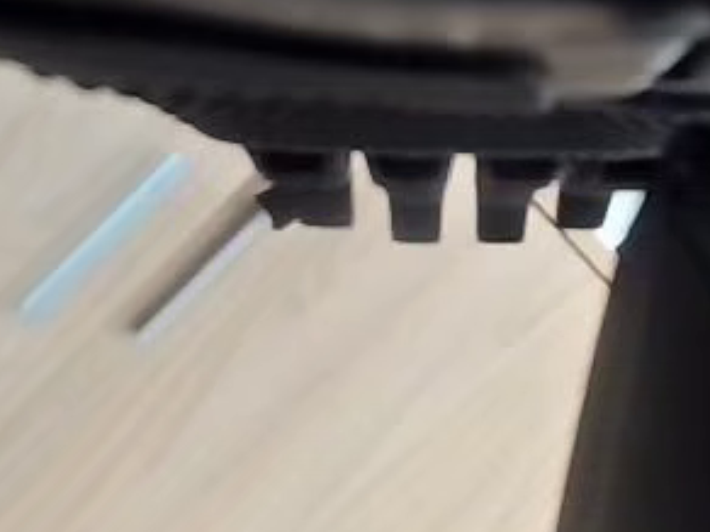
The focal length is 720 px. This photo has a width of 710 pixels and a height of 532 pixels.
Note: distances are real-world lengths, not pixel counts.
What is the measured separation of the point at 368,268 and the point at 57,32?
37.0 cm

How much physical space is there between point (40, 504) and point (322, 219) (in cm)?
36.2

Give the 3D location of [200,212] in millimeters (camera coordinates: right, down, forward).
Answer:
(-76, -26, 385)

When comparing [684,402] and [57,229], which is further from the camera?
[57,229]

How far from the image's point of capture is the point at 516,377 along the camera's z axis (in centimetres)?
51.9

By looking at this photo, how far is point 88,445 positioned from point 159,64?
399 mm

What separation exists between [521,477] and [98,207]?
0.388 m

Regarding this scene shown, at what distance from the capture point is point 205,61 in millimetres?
66

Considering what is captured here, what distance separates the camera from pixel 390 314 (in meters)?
0.457

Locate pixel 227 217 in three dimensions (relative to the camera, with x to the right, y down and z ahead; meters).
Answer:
(-0.064, -0.024, 0.390)

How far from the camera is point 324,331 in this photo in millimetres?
445

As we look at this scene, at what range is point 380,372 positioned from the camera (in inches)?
18.70

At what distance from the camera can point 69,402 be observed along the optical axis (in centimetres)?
41.2

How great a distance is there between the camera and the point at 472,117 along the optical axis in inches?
2.82

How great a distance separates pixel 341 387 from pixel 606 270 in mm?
204

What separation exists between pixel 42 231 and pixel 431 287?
0.212m

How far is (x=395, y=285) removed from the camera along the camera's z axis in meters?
0.447

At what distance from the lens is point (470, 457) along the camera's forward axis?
1.796 feet

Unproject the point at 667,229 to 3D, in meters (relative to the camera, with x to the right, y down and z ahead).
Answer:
(0.029, -0.003, 0.064)

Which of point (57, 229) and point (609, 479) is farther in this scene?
point (57, 229)
